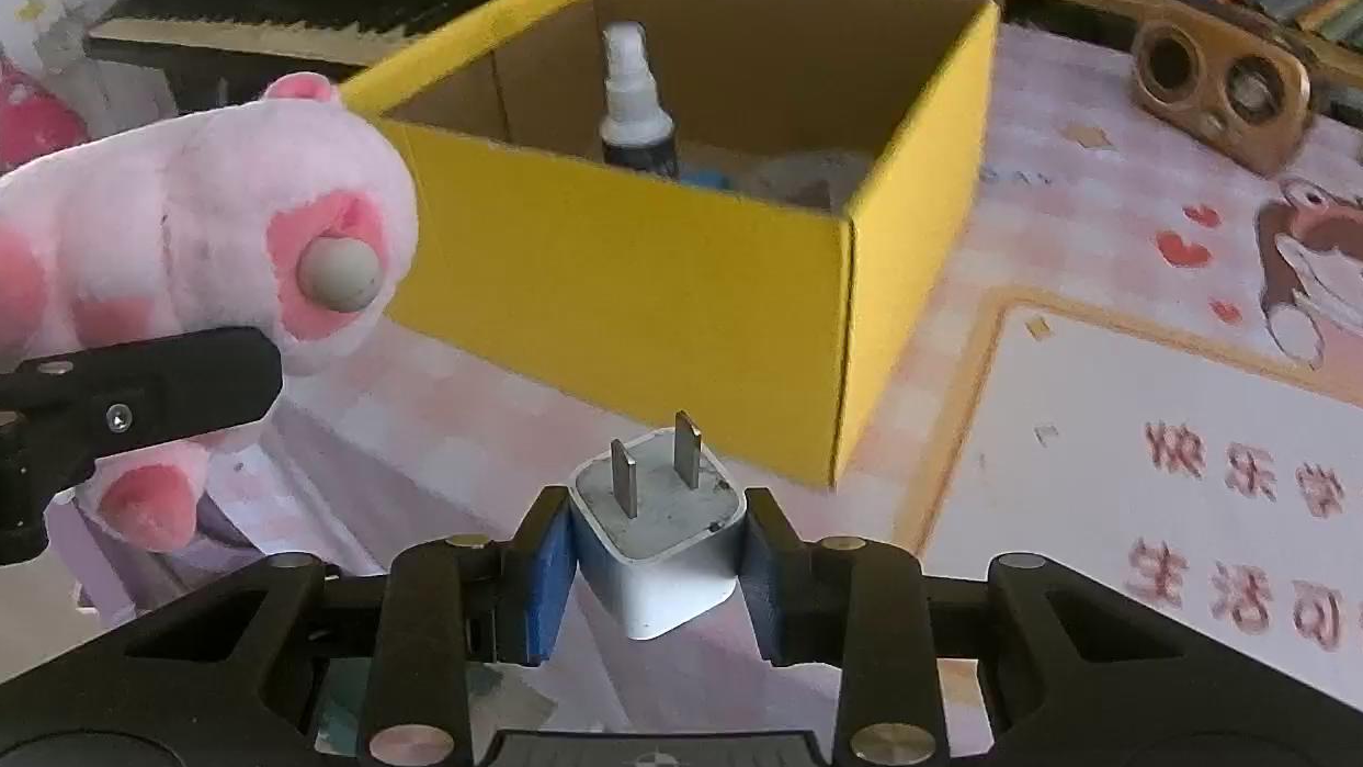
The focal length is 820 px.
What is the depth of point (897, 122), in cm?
41.1
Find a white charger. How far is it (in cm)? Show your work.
Location: (660, 526)
Edges: (613, 443), (706, 613)
Span in the image = sqrt((706 - 613)^2 + (613 - 443)^2) = 194 px
Actual span ≈ 3.2 cm
Distance = focal length * actual span / span in the image = 820 * 3.2 / 194 = 13.5 cm
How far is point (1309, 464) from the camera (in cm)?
26.3
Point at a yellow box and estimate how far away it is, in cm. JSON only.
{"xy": [681, 285], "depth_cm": 26.5}
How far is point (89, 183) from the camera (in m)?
0.119
